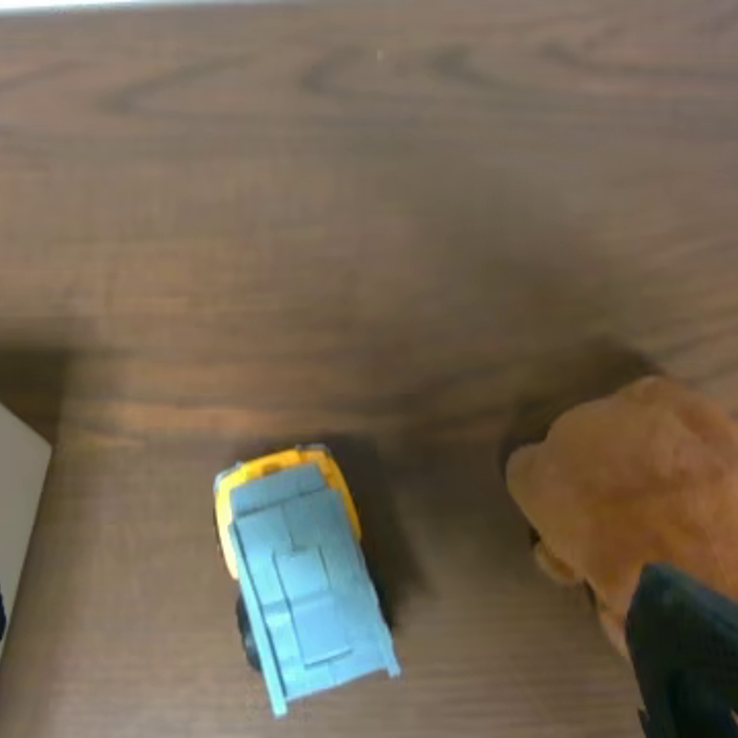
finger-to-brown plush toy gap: 0.193 meters
